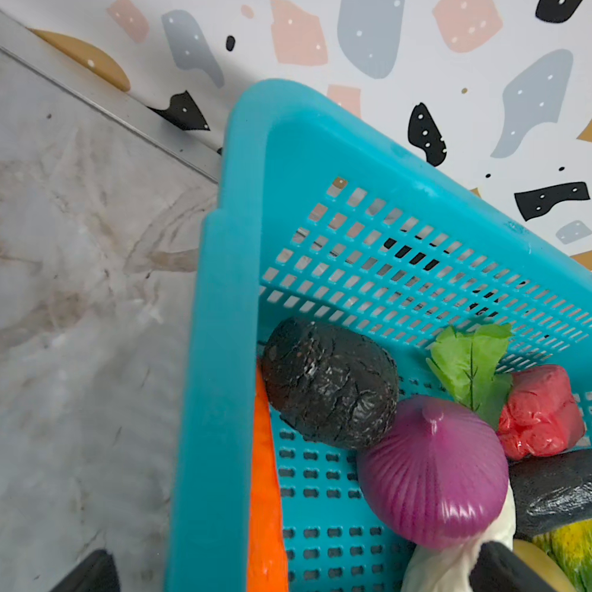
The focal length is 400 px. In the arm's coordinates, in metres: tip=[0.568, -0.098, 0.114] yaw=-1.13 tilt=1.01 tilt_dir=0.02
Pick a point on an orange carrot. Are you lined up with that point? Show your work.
Orange carrot: pixel (268, 586)
Where the gripper would land if it went straight down: (161, 558)
Gap right in the image ≈ 0.028 m
Gap up in the image ≈ -0.008 m
Image right, in the arm's axes = (cos(yaw), sin(yaw)) = (cos(-1.13), sin(-1.13)) = (0.427, -0.904)
Image up, in the arm's axes = (-sin(yaw), cos(yaw)) = (0.904, 0.427)
Move = gap right · image right + gap up · image up = 0.028 · (0.427, -0.904) + (-0.008) · (0.904, 0.427) = (0.005, -0.029) m
Target = tip + move = (0.568, -0.098) + (0.005, -0.029) = (0.573, -0.127) m
Length of the move = √(0.005² + (-0.029)²) = 0.029 m
Lined up (within 0.02 m)? 0.029 ≥ 0.02, so no
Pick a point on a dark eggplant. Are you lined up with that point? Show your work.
Dark eggplant: pixel (327, 371)
Where the gripper would land if it went straight down: (161, 558)
Gap right in the image ≈ 0.047 m
Gap up in the image ≈ 0.070 m
Image right, in the arm's axes = (cos(yaw), sin(yaw)) = (cos(-1.13), sin(-1.13)) = (0.427, -0.904)
Image up, in the arm's axes = (-sin(yaw), cos(yaw)) = (0.904, 0.427)
Move = gap right · image right + gap up · image up = 0.047 · (0.427, -0.904) + 0.070 · (0.904, 0.427) = (0.083, -0.013) m
Target = tip + move = (0.568, -0.098) + (0.083, -0.013) = (0.651, -0.111) m
Length of the move = √(0.083² + (-0.013)²) = 0.084 m
Lined up (within 0.02 m)? 0.084 ≥ 0.02, so no
